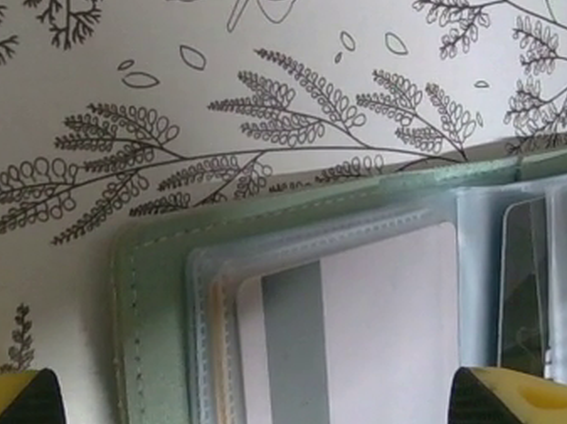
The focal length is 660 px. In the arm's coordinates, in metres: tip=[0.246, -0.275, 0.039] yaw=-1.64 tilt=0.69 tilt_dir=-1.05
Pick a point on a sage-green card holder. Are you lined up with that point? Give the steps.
Sage-green card holder: at (153, 322)
Spot straight below the gripper: (180, 350)
Error right in the image ≈ -0.004 m
Error up in the image ≈ 0.006 m
Image right, in the arm's axes = (cos(yaw), sin(yaw)) = (cos(-1.64), sin(-1.64)) = (-0.069, -0.998)
Image up, in the arm's axes = (-sin(yaw), cos(yaw)) = (0.998, -0.069)
Move = error right · image right + error up · image up = -0.004 · (-0.069, -0.998) + 0.006 · (0.998, -0.069) = (0.006, 0.004) m
Goal = tip + move = (0.246, -0.275) + (0.006, 0.004) = (0.252, -0.271) m
Length of the move = √(0.006² + 0.004²) = 0.007 m
Lined up (within 0.02 m)? 0.007 < 0.02, so yes
